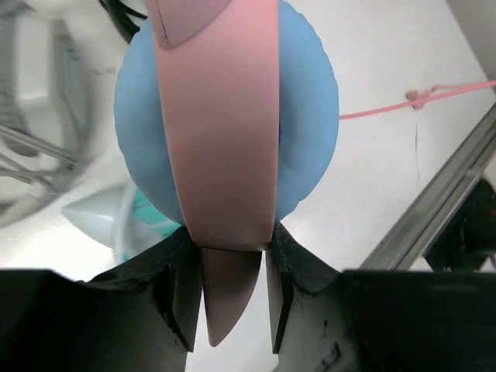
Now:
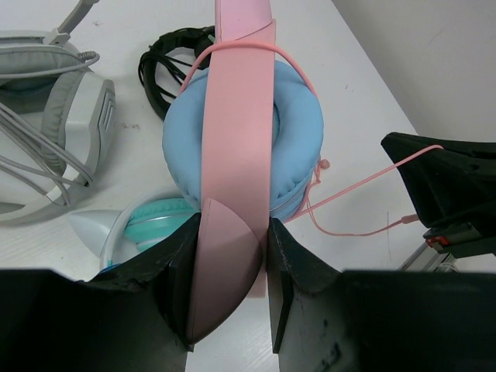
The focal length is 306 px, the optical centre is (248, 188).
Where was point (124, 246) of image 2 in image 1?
[137, 228]
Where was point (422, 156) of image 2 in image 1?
out of view
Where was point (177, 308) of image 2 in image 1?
on the gripper
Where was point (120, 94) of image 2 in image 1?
[79, 29]
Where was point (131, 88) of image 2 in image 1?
[90, 15]
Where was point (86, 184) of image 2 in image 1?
[70, 167]
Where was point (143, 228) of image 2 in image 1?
[152, 210]
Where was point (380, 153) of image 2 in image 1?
[409, 51]
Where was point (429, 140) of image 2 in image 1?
out of view
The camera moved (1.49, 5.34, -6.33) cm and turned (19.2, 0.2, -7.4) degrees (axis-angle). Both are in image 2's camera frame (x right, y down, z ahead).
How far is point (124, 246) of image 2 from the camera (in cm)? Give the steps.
Match in image 1: (137, 228)
Lens distortion: small
Without the rotation = (137, 228) rotated by (-19.2, -0.2, 7.4) degrees = (113, 324)
Parallax in y = 324 - 246 = 78 px
Pixels from centre = 324 - 188 = 136 px
Depth = (focal length * move down - pixels from centre * move ahead) / parallax = (306 * 5.34 - 136 * (-6.33)) / 78 = (1634.04 - (-860.88)) / 78 = 2494.92 / 78 = 32.0 cm
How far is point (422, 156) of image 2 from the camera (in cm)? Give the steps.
Match in image 1: out of view, so can't triangulate
Estimated depth: about 22.8 cm
